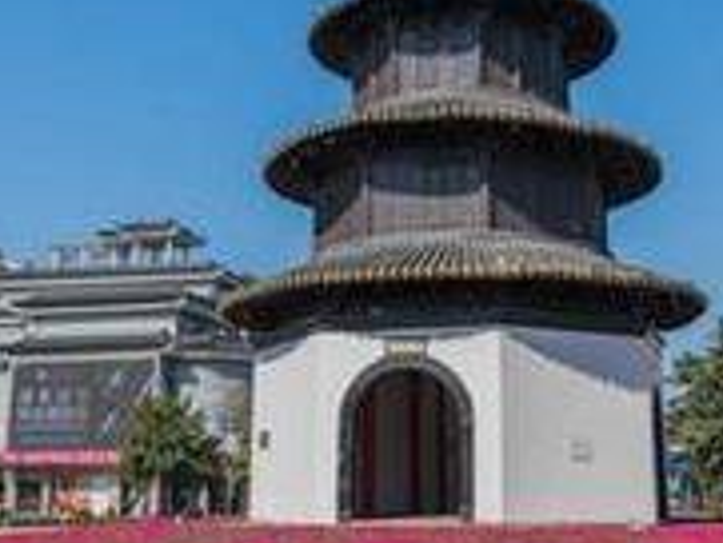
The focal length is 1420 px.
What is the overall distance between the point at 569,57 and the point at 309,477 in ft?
33.1

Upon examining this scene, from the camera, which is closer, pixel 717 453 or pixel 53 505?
pixel 717 453

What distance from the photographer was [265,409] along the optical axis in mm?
25604

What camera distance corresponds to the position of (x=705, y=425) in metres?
57.7

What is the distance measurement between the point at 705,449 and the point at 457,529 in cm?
3865

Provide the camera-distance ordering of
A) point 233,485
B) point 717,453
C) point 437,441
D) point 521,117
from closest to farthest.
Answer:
point 521,117, point 437,441, point 717,453, point 233,485

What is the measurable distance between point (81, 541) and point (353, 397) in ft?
16.3

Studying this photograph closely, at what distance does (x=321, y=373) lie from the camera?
23893mm

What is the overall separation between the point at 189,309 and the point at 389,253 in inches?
2127

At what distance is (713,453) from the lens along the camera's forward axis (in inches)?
2266

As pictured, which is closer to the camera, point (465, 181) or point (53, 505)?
point (465, 181)

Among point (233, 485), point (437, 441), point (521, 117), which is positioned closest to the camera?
point (521, 117)

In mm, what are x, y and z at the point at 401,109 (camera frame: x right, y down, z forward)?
(700, -2784, 24343)

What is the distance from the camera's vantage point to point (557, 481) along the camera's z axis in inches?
912

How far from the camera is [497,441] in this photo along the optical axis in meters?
22.8

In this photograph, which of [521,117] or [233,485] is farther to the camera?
[233,485]

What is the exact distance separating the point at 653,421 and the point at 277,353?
22.0ft

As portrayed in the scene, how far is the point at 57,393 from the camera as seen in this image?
76.0 metres

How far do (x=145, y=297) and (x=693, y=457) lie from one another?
32306 mm

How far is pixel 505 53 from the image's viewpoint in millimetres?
26012

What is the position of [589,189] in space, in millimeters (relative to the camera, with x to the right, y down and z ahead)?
(4233, -1522, 26183)

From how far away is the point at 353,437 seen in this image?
24218mm

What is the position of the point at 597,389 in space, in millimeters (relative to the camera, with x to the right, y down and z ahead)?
(3967, 1968, 23837)
